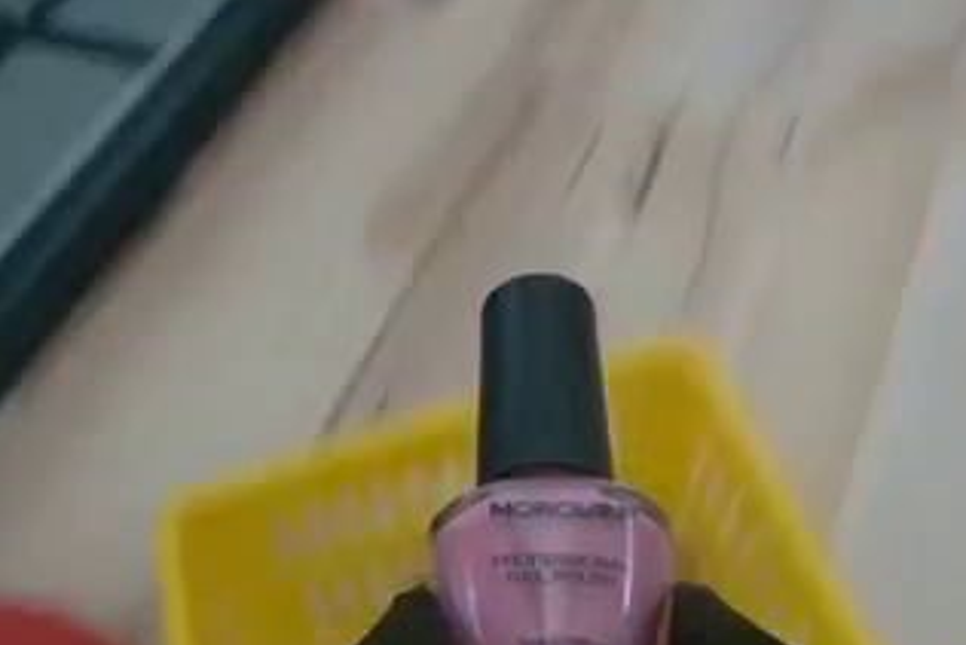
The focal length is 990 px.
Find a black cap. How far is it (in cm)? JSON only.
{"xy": [545, 368], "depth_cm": 12.0}
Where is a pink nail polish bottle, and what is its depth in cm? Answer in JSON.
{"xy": [551, 585], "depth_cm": 9.7}
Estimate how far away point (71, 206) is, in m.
0.305
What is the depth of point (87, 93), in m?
1.824
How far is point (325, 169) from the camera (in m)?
0.323
